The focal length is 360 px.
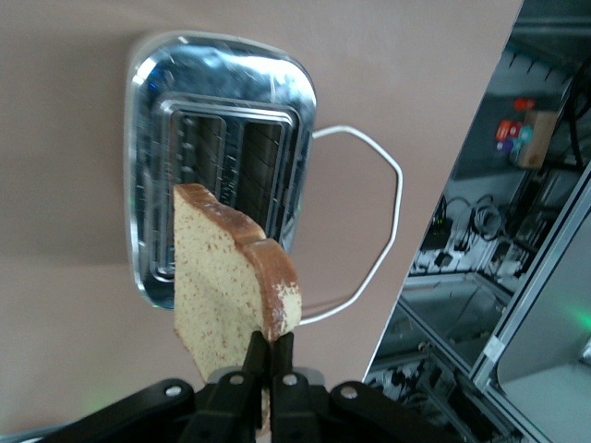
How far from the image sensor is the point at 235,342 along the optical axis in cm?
16.9

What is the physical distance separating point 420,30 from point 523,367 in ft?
4.32

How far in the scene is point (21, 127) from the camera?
374 millimetres

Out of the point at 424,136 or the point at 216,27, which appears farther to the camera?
the point at 424,136

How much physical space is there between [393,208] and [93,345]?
0.54 m

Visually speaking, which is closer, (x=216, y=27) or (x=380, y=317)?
(x=216, y=27)

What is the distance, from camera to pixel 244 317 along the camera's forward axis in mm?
159

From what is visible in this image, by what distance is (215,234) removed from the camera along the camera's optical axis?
17.5cm

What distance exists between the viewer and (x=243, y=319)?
161mm

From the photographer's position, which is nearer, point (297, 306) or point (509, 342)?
point (297, 306)

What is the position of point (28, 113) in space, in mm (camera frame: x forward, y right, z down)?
(371, -283, -115)

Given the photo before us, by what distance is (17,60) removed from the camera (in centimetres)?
35.0

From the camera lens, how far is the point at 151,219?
0.30 meters

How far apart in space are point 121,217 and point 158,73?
26.7 centimetres

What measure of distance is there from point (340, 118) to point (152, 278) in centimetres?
35.1

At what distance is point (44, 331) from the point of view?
0.48m

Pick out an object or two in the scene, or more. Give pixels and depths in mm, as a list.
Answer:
- bread (226, 295): 171 mm
- toaster (222, 156): 304 mm

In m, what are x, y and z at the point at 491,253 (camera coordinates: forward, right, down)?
(2.027, 1.106, 0.174)
